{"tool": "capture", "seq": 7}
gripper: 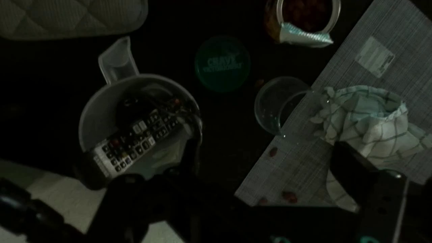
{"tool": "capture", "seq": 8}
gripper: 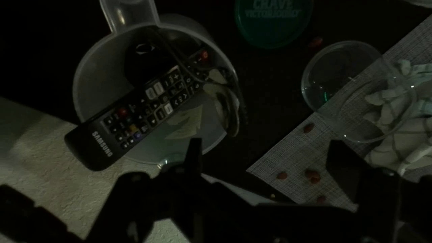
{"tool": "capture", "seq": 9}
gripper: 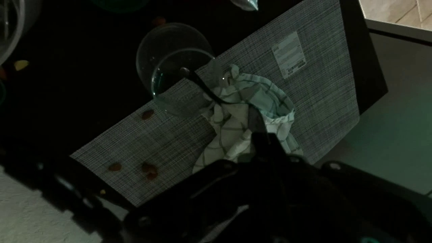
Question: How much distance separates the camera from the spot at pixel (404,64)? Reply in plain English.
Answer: The spot at pixel (404,64) is at a depth of 63.6 centimeters.

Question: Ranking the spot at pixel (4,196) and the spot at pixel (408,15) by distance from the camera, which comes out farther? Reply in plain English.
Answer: Given the spot at pixel (4,196) and the spot at pixel (408,15), the farther one from the lens is the spot at pixel (408,15).

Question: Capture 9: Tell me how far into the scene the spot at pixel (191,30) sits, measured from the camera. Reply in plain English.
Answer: The depth of the spot at pixel (191,30) is 27.9 centimeters.

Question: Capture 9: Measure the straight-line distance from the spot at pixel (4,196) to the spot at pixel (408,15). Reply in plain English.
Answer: The Euclidean distance from the spot at pixel (4,196) to the spot at pixel (408,15) measures 181.1 centimeters.

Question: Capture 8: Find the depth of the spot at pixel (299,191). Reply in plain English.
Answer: Looking through the camera, the spot at pixel (299,191) is about 42.5 centimeters away.

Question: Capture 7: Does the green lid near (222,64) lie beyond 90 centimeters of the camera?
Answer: no

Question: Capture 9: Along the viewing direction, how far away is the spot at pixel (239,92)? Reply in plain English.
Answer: The distance between the camera and the spot at pixel (239,92) comes out to 35.1 centimeters.

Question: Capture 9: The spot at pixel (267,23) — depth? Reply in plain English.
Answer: The depth of the spot at pixel (267,23) is 34.0 centimeters.

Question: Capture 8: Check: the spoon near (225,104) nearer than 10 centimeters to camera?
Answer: no

